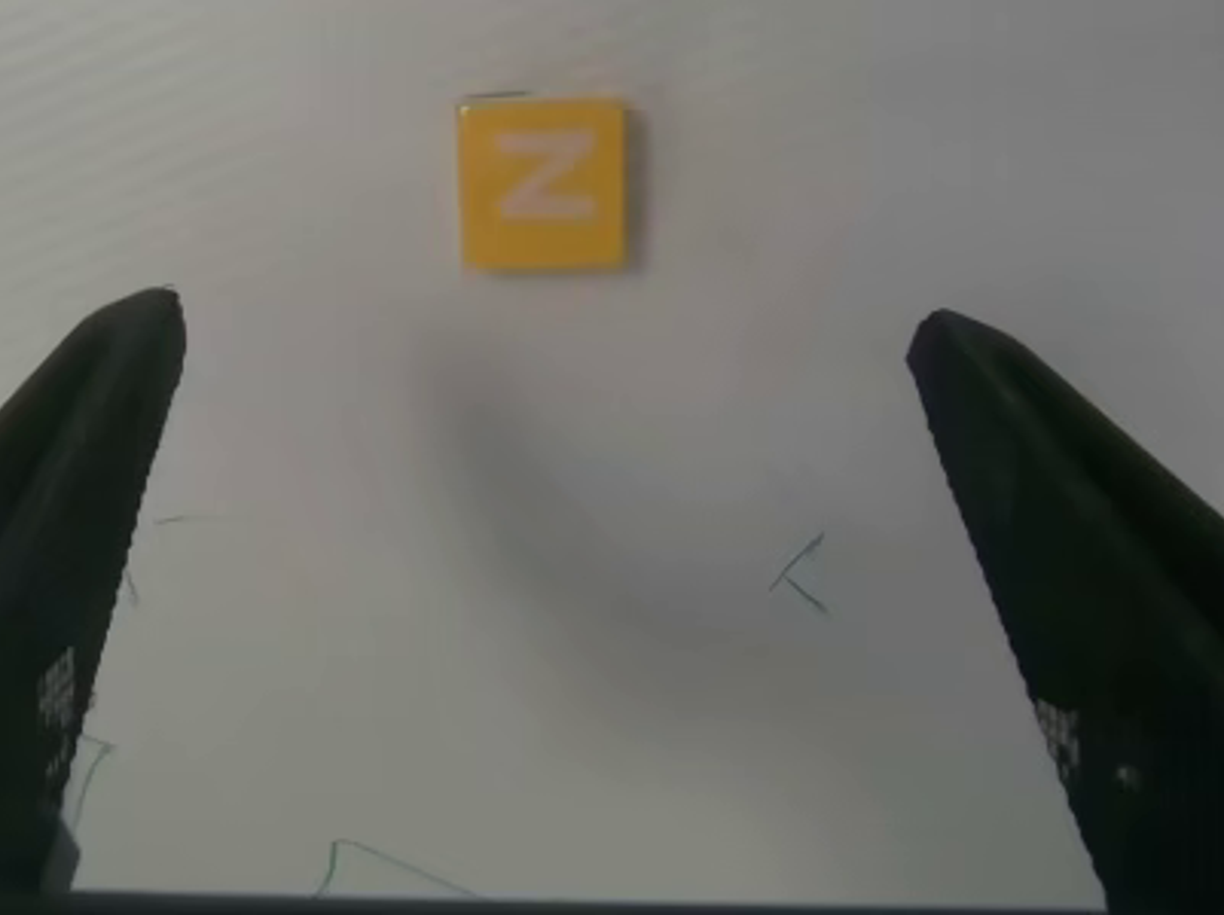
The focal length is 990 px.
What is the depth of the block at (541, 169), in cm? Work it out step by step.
Physical span ~ 3.0 cm
Edge pixels: (541, 102), (541, 269)
Span in the image = 269 - 102 = 167 px
Distance = focal length * physical span / span in the image = 990 * 3.0 / 167 = 17.8 cm
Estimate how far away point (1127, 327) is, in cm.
19.1
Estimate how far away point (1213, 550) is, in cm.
8.5
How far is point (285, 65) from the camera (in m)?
0.189
